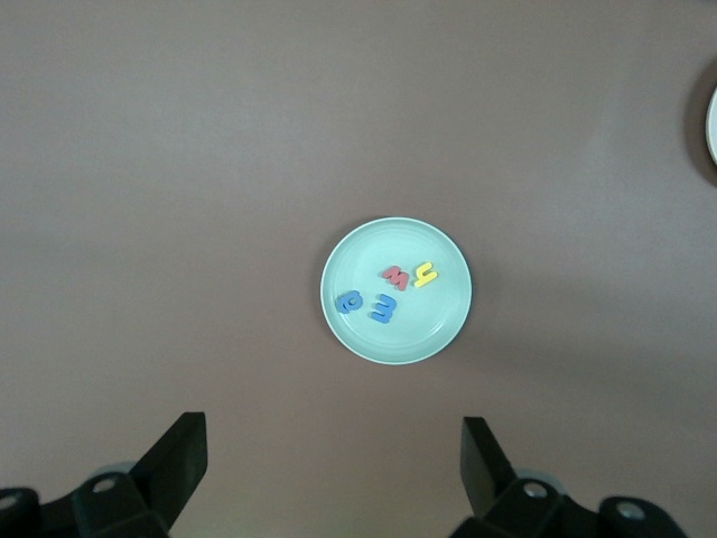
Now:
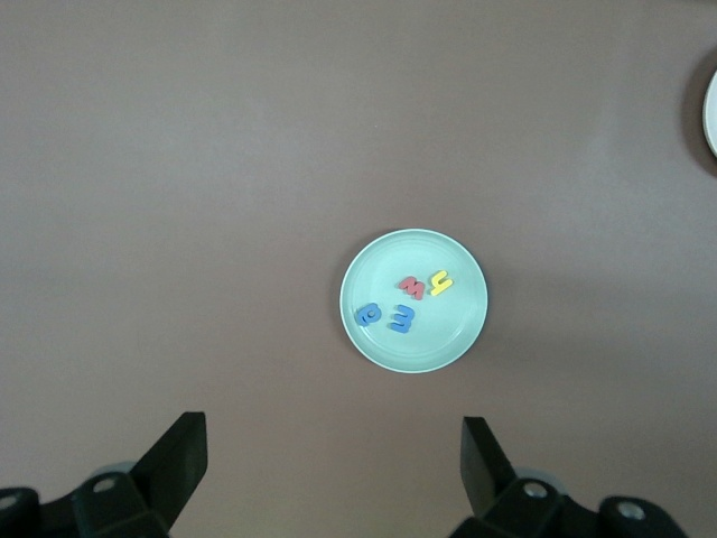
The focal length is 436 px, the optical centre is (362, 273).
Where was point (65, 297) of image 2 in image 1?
[41, 263]
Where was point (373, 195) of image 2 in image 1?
[362, 180]
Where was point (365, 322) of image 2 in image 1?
[346, 309]
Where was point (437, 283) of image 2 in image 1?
[421, 274]
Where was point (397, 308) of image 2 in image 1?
[379, 298]
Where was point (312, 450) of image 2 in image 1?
[283, 434]
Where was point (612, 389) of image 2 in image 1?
[591, 394]
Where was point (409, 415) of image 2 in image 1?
[384, 406]
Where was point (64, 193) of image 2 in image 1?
[44, 155]
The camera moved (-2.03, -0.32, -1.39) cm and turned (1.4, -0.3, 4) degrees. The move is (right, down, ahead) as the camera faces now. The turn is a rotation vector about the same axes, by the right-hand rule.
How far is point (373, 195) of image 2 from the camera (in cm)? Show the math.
Match in image 1: (362, 180)
Lens distortion: small
Corrected for the turn = (362, 180) rotated by (-1.4, 0.3, -4) degrees = (358, 191)
Parallax in x = 358 - 373 = -15 px
Pixels from centre = 358 - 362 = -4 px
Depth = (focal length * move right - pixels from centre * move ahead) / parallax = (436 * (-2.03) - (-4) * (-1.39)) / (-15) = (-885.08 - 5.56) / (-15) = -890.64 / (-15) = 59.4 cm
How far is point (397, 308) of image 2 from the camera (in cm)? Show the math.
Match in image 1: (379, 298)
Lens distortion: small
Corrected for the turn = (379, 298) rotated by (-1.4, 0.3, -4) degrees = (383, 307)
Parallax in x = 383 - 397 = -14 px
Pixels from centre = 383 - 362 = 21 px
Depth = (focal length * move right - pixels from centre * move ahead) / parallax = (436 * (-2.03) - 21 * (-1.39)) / (-14) = (-885.08 - (-29.19)) / (-14) = -855.89 / (-14) = 61.1 cm
